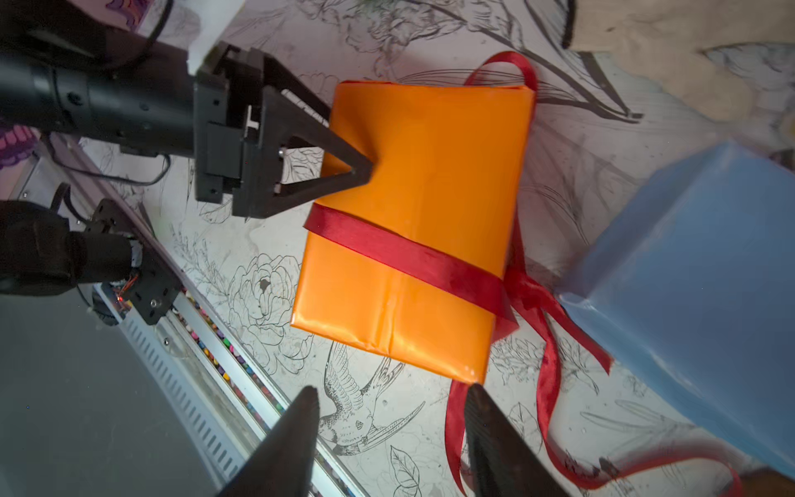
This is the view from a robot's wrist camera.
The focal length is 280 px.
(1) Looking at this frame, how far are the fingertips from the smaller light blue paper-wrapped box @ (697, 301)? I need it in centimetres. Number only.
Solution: 19.6
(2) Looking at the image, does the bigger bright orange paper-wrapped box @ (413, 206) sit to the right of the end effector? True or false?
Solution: True
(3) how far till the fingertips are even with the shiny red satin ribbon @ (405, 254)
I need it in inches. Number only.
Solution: 3.8
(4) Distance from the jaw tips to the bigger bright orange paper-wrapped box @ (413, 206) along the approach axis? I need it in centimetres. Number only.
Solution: 11.3
